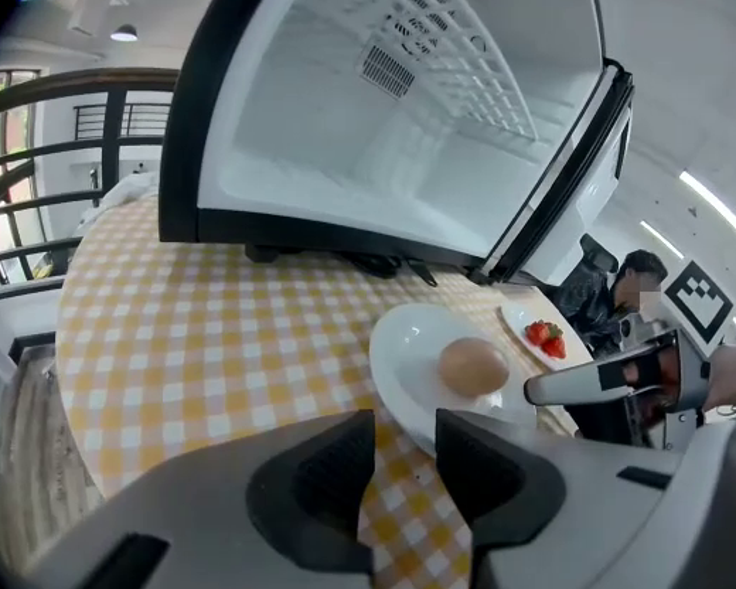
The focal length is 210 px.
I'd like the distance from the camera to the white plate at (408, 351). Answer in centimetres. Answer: Roughly 16.3 centimetres from the viewpoint.
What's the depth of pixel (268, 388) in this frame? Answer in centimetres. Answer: Around 10.6 centimetres.
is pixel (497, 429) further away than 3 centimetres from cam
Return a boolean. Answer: True
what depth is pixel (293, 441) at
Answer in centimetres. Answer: I'd estimate 6.7 centimetres.
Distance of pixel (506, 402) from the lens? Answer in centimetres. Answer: About 14.3 centimetres from the camera.
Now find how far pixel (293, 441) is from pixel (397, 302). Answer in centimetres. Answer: Straight line: 16.2 centimetres.
